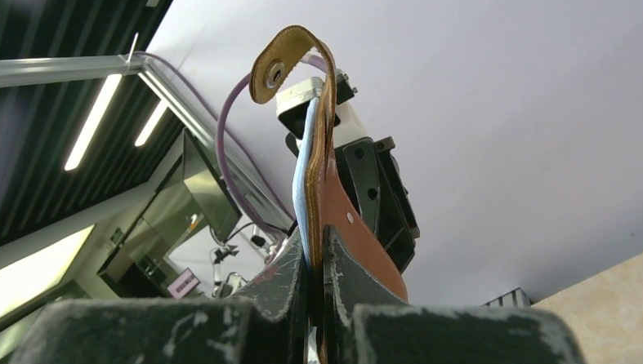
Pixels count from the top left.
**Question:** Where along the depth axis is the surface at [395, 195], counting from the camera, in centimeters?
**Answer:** The depth is 28.3 cm.

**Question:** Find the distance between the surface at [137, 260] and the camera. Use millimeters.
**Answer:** I'd say 4584 mm.

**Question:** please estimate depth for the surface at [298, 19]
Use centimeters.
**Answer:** It's roughly 66.6 cm from the lens.

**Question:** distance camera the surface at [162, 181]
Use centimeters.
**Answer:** About 451.6 cm from the camera.

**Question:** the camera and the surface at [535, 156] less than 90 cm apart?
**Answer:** yes

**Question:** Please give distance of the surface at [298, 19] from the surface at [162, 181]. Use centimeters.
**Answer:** Estimated: 433.8 cm.

